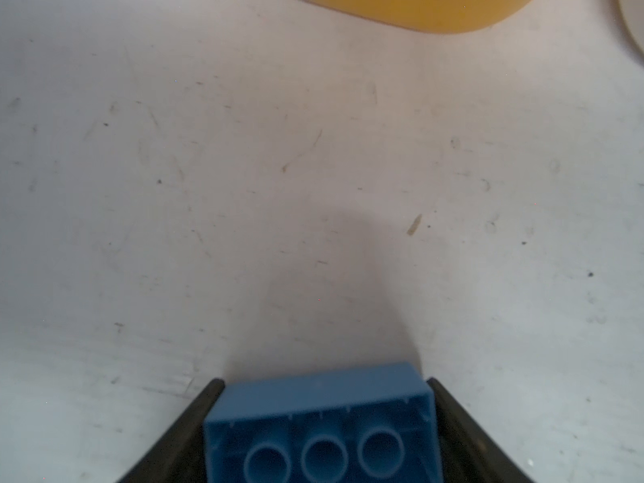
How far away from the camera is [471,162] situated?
0.10 meters

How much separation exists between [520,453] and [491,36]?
14.4 cm

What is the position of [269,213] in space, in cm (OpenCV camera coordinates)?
(-1.9, -1.0, 9.9)

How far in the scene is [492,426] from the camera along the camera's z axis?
0.10m

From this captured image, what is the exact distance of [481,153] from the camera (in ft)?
0.32

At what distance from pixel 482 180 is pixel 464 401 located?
7.6cm

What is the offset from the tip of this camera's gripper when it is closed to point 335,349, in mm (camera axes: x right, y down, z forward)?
(6, -12, 5)

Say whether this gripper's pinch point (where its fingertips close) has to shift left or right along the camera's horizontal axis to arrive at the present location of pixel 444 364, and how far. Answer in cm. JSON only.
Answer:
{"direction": "right", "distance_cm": 4.5}

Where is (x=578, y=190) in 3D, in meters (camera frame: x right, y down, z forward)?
(0.095, -0.017, 0.099)

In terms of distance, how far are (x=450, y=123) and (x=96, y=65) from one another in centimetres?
13.1

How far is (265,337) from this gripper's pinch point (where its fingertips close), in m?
0.03

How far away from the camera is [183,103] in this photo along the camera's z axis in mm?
98

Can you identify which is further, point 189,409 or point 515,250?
point 515,250

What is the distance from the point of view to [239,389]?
0.09 metres

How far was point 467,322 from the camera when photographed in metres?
0.10

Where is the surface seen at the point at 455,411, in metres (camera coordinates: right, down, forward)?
(0.037, 0.045, 0.077)

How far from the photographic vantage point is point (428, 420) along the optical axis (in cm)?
7.6

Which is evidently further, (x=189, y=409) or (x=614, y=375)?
(x=614, y=375)

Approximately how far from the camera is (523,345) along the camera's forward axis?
100 mm

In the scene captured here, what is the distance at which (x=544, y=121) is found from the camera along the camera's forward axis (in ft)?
0.33

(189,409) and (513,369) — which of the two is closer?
(189,409)

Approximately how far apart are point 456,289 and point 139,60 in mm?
140

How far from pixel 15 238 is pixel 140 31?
83 mm

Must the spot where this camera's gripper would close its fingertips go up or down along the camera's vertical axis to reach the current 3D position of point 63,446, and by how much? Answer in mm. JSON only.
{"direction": "down", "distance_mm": 20}
